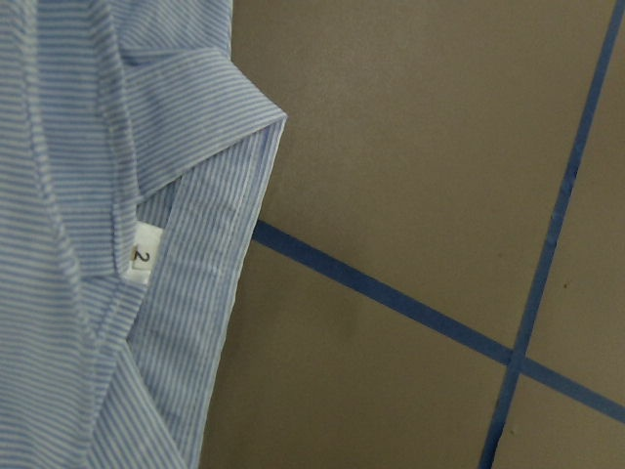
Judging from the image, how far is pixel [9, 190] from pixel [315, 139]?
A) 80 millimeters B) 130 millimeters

B

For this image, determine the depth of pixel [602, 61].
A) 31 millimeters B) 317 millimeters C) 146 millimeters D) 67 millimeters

B

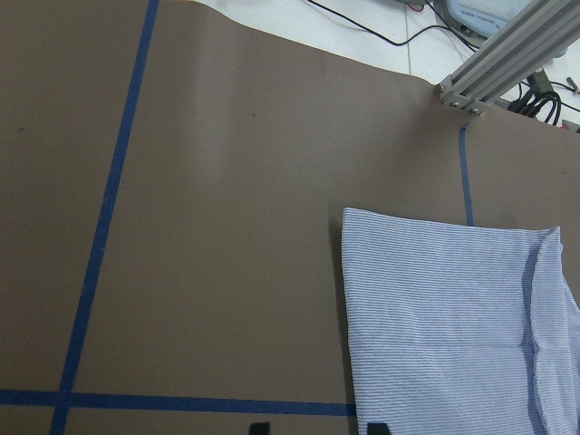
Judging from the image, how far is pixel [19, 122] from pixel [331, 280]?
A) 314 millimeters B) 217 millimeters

A

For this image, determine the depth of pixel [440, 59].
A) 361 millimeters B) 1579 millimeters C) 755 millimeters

C

